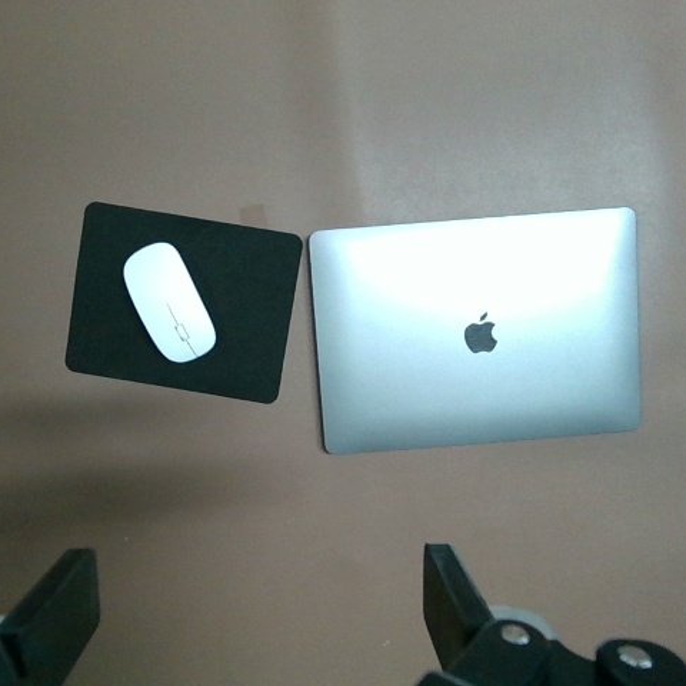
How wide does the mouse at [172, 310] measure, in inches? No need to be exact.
2 inches
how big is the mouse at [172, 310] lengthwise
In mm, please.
112 millimeters
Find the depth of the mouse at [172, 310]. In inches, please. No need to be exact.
20 inches
